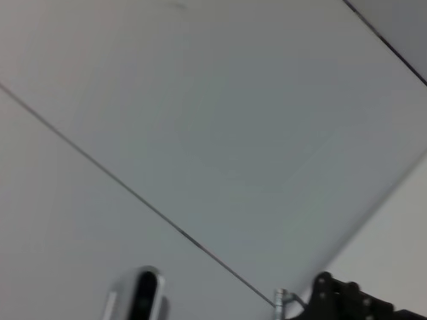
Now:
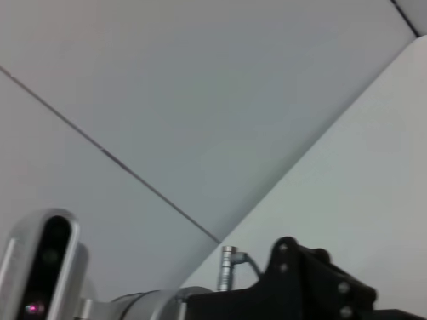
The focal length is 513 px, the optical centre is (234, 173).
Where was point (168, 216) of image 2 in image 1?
[233, 284]
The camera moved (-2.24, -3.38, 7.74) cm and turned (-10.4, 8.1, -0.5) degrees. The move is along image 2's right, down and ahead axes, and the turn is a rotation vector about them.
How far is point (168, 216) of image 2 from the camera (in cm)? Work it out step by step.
Same point in image 1: (233, 284)
Lens distortion: small
Corrected for the turn = (233, 284) rotated by (10.4, -8.1, 0.5) degrees = (160, 189)
Shift in y = 189 − 216 = -27 px
Pixels from centre = 189 − 173 = 16 px
Depth = (focal length × move down − pixels from centre × move ahead) / shift = (513 × (-3.38) − 16 × 7.74) / (-27) = (-1733.94 − 123.84) / (-27) = -1857.78 / (-27) = 68.8 cm
